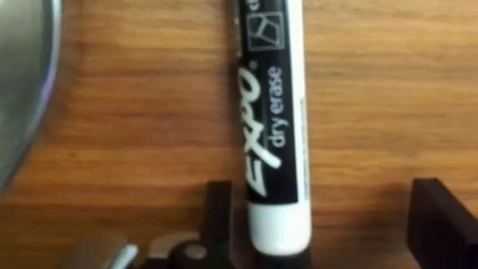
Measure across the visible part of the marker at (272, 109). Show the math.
Actual size ≈ 1.6 cm
Edges: (240, 111), (305, 108)
Size in pixels = √((305 − 240)² + (111 − 108)²) = 65 px
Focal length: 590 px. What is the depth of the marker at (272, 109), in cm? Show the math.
Distance from the camera = focal length × actual size / size in pixels = 590 × 1.6 / 65 = 14.5 cm
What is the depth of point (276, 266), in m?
0.154
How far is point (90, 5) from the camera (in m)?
0.157
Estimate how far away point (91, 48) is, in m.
0.158
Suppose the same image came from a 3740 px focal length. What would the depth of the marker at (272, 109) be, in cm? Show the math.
Distance from the camera = focal length × actual size / size in pixels = 3740 × 1.6 / 65 = 92.1 cm
